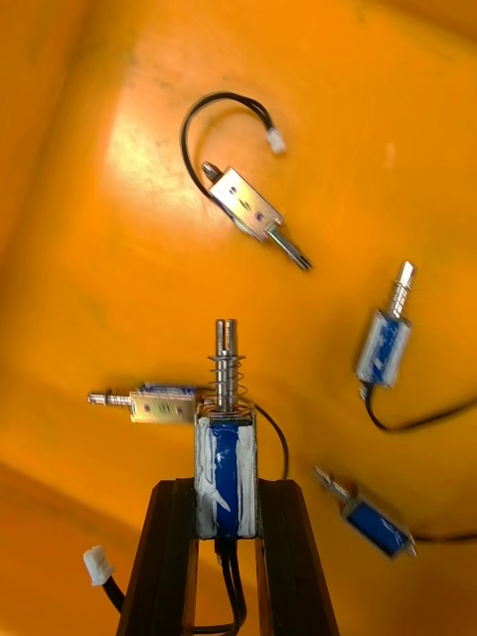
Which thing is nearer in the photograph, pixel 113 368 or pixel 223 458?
pixel 223 458

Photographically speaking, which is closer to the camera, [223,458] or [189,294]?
[223,458]

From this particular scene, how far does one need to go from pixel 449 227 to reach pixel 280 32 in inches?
4.24

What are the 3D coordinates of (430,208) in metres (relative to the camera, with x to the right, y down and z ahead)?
(0.085, -0.042, 0.164)

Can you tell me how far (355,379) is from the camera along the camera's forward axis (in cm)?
17.9

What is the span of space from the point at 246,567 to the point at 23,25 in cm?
25.9

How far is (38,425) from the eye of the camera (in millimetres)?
201

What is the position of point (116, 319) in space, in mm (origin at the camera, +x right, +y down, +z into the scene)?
(-54, 5, 186)

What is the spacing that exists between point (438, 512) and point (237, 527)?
0.471 feet

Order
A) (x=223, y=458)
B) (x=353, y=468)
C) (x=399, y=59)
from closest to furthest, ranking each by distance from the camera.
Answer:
(x=223, y=458) < (x=399, y=59) < (x=353, y=468)

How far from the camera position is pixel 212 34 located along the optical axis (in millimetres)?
163

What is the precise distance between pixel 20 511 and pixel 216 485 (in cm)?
15.0

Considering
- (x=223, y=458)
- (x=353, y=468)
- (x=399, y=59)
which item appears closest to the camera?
(x=223, y=458)

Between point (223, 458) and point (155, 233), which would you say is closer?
point (223, 458)

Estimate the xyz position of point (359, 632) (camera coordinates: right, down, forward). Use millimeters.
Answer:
(67, 167, 199)

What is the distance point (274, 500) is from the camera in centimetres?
9.2

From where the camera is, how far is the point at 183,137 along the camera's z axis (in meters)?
0.164

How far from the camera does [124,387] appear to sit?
19.2 centimetres

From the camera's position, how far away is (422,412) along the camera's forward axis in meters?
0.177

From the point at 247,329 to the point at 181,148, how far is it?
8.4cm

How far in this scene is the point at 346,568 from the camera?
19.4 centimetres

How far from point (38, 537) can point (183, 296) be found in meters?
0.132

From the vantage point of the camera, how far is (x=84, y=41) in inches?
6.62
